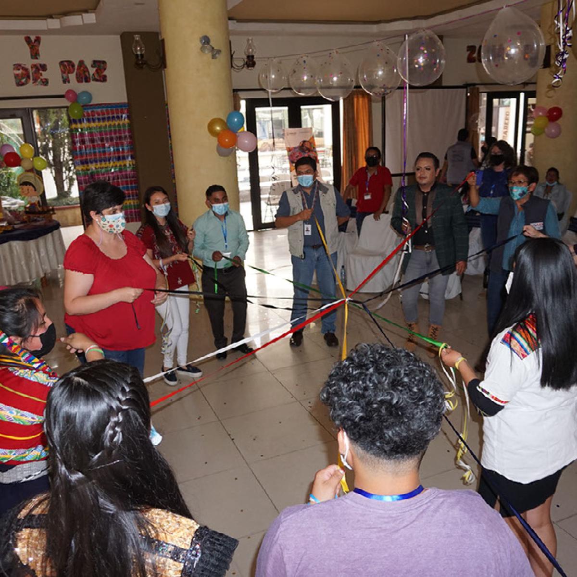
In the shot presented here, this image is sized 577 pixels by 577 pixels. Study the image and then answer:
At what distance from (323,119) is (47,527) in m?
11.7

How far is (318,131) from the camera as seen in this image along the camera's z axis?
39.6 feet

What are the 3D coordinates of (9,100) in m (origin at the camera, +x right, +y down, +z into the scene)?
(-4.98, -3.36, 9.64)

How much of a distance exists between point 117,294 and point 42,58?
8650 mm

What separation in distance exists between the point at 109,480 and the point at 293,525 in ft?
1.40

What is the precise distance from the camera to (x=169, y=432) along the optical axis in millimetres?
3832

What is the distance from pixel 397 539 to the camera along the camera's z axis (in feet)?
3.49

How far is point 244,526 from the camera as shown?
2873 millimetres

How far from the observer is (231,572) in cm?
257

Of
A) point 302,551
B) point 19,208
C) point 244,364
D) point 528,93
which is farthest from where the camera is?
point 528,93

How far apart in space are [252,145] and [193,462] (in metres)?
4.05

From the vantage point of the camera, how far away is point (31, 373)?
6.40 ft

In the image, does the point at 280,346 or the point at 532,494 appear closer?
the point at 532,494

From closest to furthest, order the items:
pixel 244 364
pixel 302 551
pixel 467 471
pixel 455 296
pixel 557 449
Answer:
pixel 302 551, pixel 557 449, pixel 467 471, pixel 244 364, pixel 455 296

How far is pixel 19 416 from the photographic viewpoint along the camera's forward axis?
1.91 metres

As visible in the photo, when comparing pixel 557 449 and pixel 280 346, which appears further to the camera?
pixel 280 346

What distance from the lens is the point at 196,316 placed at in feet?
20.7

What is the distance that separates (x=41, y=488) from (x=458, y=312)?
481cm

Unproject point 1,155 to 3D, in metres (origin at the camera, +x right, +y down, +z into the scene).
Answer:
(-4.71, -2.18, 8.87)

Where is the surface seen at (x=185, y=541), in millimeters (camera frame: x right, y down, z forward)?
(-235, 579, 1233)

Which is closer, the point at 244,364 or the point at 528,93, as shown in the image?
the point at 244,364

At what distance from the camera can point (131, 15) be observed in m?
8.62

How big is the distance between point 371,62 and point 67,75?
615 cm
